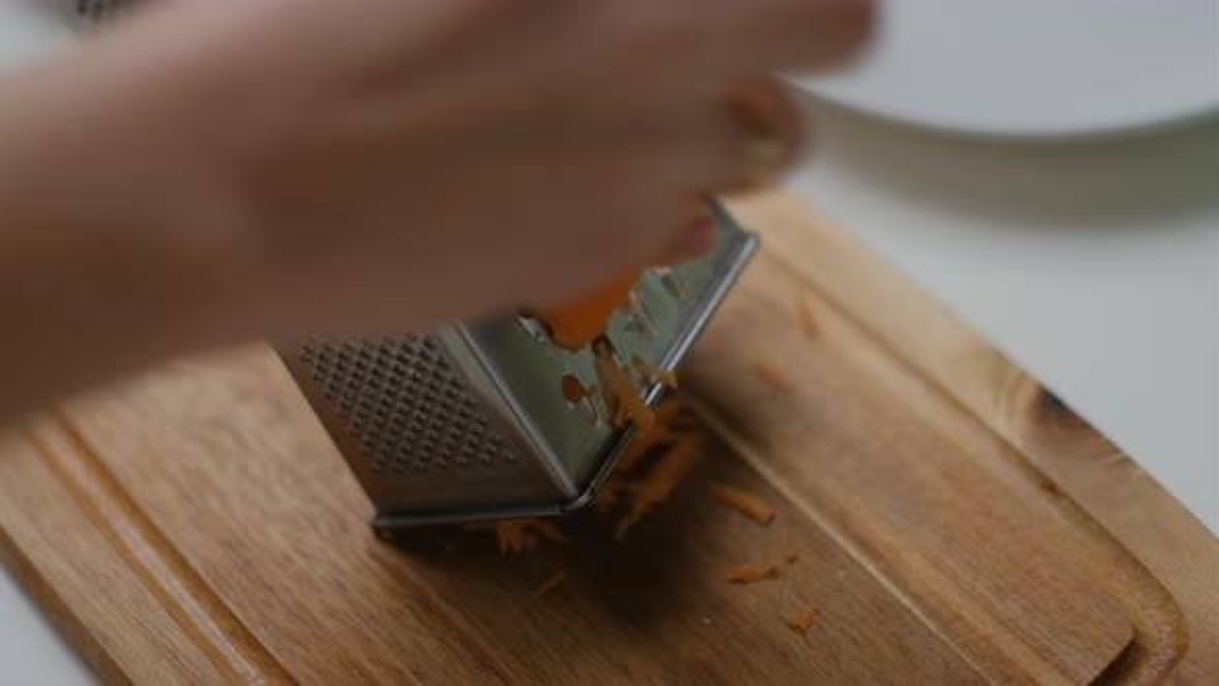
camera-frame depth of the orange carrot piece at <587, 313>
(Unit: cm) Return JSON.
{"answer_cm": 68.7}
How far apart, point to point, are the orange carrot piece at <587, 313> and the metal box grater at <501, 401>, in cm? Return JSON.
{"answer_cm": 3.9}
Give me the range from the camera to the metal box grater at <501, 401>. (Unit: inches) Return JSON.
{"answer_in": 27.3}
